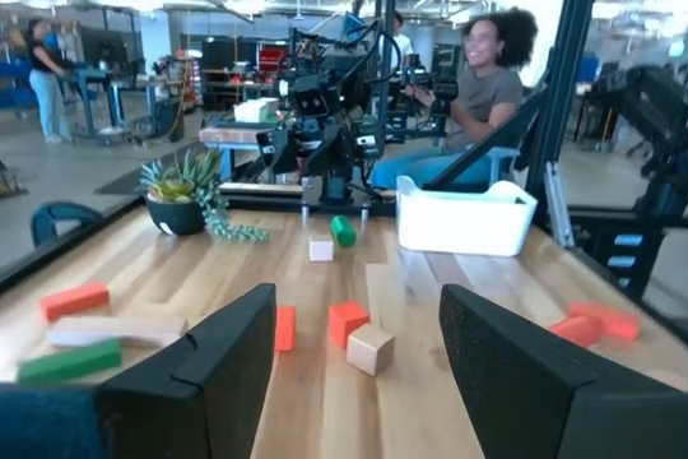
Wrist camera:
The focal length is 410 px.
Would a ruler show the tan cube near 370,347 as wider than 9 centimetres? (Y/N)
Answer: N
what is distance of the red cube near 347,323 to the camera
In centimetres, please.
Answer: Looks like 38.7 centimetres.
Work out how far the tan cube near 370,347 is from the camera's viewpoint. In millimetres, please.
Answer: Roughly 355 millimetres from the viewpoint.
